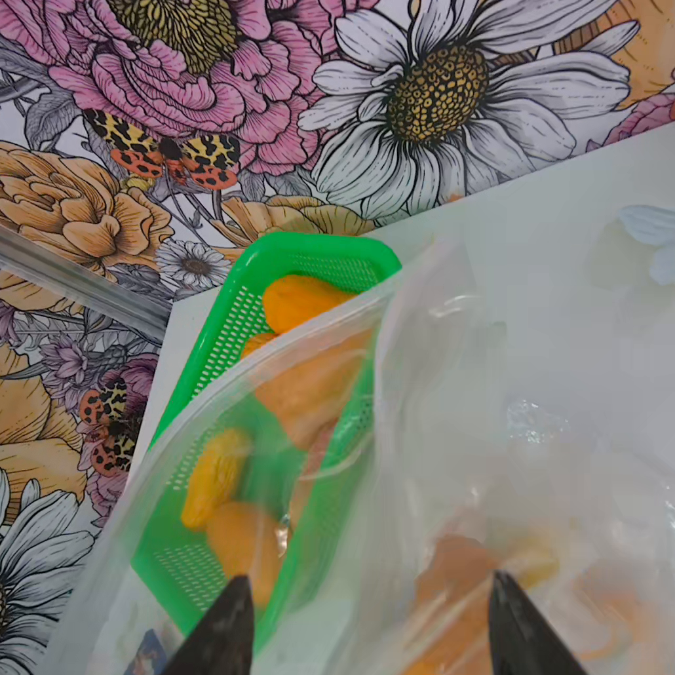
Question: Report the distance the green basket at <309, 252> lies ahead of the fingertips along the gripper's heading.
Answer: 0.417 m

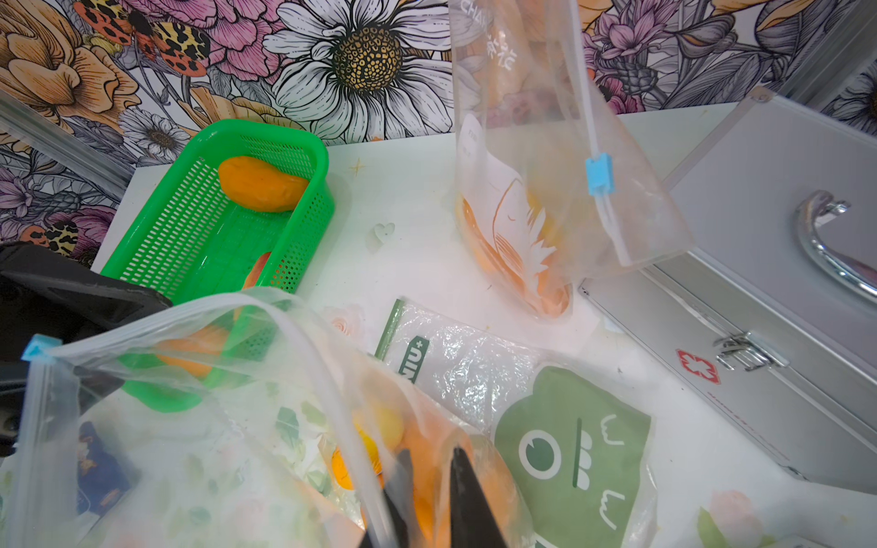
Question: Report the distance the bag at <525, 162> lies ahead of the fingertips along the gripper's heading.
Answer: 0.181 m

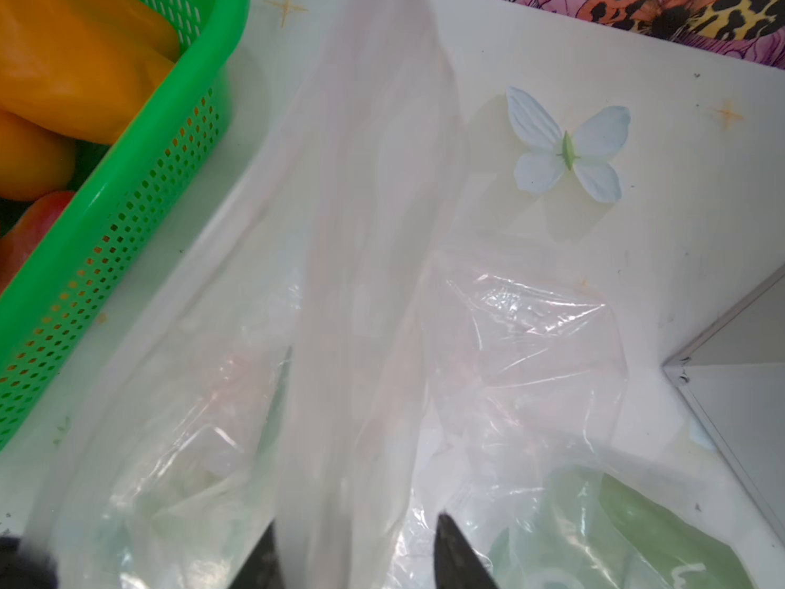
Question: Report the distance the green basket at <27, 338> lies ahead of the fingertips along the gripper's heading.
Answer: 0.086 m

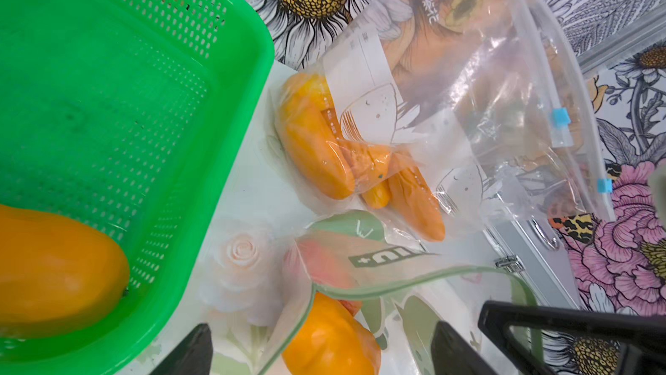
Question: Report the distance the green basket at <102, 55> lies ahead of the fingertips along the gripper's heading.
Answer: 0.264 m

